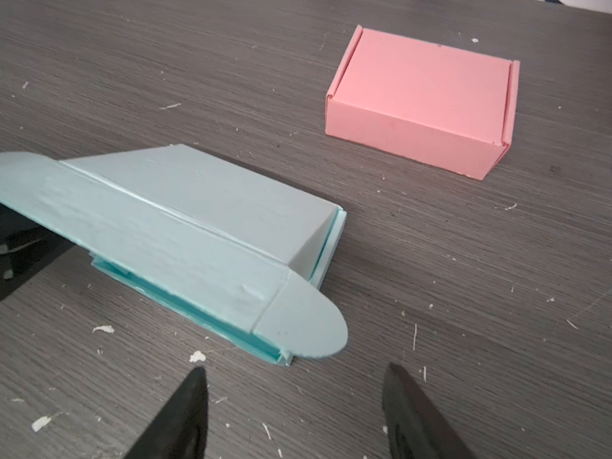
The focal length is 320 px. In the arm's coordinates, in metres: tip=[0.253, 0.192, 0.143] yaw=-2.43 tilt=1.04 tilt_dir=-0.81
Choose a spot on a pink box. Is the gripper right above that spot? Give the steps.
Pink box: at (421, 101)
Where the gripper would land: (320, 402)
Error right in the image ≈ 0.093 m
Error up in the image ≈ 0.203 m
Image right, in the arm's axes = (cos(yaw), sin(yaw)) = (cos(-2.43), sin(-2.43)) = (-0.757, -0.653)
Image up, in the arm's axes = (-sin(yaw), cos(yaw)) = (0.653, -0.757)
Move = error right * image right + error up * image up = 0.093 * (-0.757, -0.653) + 0.203 * (0.653, -0.757) = (0.062, -0.214) m
Target = tip + move = (0.253, 0.192) + (0.062, -0.214) = (0.315, -0.022) m
Distance to move = sqrt(0.062^2 + (-0.214)^2) = 0.223 m
Lined up (within 0.02 m)? 0.223 >= 0.02, so no
